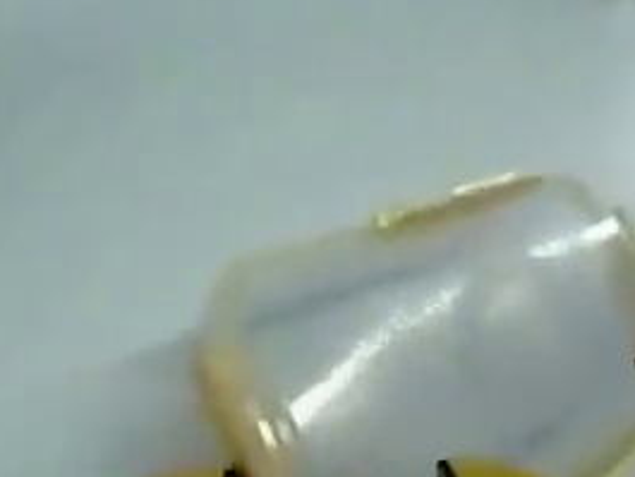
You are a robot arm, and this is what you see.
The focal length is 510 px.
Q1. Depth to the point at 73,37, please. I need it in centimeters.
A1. About 24.2 cm.

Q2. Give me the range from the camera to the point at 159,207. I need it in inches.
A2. About 8.5 in.

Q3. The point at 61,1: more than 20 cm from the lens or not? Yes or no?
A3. Yes

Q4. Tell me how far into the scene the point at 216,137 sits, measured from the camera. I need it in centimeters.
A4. That's 23.9 cm.

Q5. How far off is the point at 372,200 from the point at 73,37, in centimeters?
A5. Straight line: 18.7 cm.

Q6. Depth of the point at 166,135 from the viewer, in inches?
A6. 9.1 in from the camera.

